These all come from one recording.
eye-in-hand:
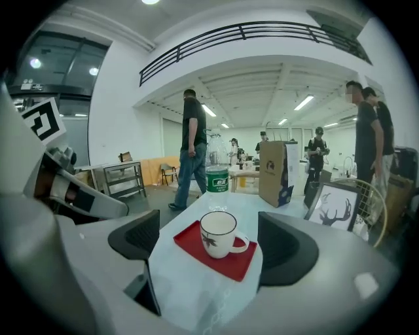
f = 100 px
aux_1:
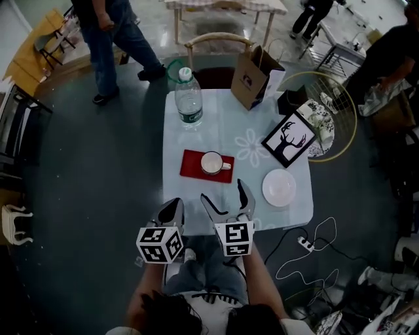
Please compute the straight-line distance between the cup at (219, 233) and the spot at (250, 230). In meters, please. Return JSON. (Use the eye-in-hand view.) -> {"answer_m": 0.163}
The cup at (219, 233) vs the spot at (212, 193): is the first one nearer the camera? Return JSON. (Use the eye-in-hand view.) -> {"answer": true}
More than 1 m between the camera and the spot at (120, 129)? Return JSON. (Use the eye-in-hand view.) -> {"answer": true}
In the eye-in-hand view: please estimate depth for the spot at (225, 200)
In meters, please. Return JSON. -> {"answer_m": 0.362}
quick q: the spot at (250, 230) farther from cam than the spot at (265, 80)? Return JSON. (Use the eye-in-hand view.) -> {"answer": false}
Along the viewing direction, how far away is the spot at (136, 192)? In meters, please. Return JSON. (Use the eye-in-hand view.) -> {"answer_m": 2.158}
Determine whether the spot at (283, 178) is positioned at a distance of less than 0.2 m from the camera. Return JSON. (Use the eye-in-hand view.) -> {"answer": false}
